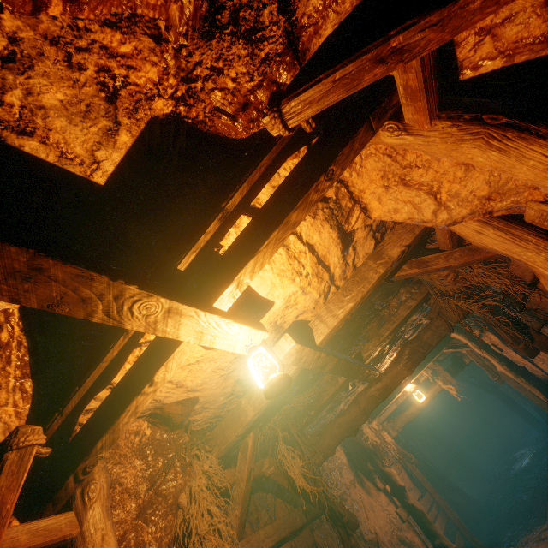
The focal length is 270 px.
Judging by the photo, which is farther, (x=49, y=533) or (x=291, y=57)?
(x=49, y=533)

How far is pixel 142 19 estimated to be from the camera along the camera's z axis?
126cm

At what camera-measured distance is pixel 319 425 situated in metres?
6.80

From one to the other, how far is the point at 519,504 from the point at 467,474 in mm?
8223

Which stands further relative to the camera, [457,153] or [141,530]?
[141,530]

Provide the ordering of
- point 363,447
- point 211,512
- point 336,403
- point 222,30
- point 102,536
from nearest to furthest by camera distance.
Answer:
1. point 222,30
2. point 102,536
3. point 211,512
4. point 336,403
5. point 363,447

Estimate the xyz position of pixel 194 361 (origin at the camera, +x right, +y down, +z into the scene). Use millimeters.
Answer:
(-798, 884, 2760)

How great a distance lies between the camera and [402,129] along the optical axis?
74.2 inches

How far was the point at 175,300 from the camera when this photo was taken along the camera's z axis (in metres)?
1.67

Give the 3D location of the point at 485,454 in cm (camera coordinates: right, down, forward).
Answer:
(1407, 1202, 1827)

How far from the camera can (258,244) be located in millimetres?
1898

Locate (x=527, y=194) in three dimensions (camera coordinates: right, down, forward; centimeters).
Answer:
(183, -57, 198)

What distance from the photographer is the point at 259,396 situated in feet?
11.1

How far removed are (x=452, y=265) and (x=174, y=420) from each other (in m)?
3.74

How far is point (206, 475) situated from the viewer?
3.23 m

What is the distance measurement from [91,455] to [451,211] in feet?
11.7

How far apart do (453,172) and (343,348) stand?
3453 millimetres

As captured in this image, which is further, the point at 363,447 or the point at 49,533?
the point at 363,447

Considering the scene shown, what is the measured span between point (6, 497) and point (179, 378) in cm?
133

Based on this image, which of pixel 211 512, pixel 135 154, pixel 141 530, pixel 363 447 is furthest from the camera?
pixel 363 447

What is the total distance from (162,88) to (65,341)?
183cm

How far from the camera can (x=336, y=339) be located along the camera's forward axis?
4527 millimetres

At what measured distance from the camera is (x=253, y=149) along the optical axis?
1764 millimetres
